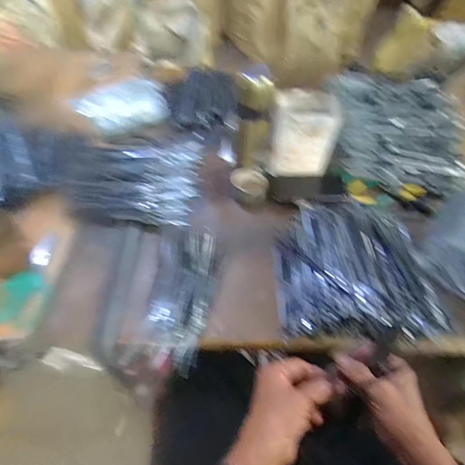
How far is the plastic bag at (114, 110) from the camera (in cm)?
78.9
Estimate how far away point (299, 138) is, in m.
0.579
